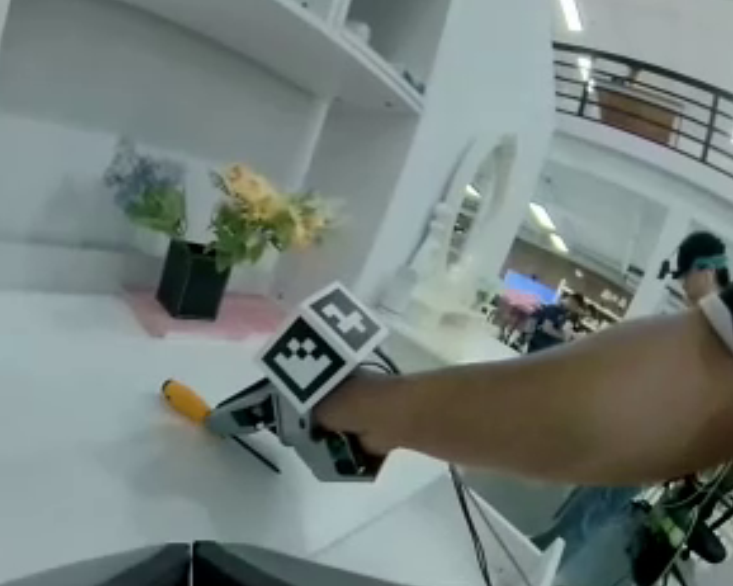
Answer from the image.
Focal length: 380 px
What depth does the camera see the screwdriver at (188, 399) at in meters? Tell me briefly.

0.388 meters or so.

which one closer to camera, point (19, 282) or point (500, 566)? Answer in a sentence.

I'd say point (19, 282).

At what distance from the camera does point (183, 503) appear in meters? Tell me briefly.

Depth: 0.268 meters.

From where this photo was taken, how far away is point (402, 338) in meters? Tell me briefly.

Somewhere near 1.384 meters.

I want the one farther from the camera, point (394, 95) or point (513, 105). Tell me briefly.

Point (513, 105).

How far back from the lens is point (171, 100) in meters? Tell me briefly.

About 0.609 meters from the camera.

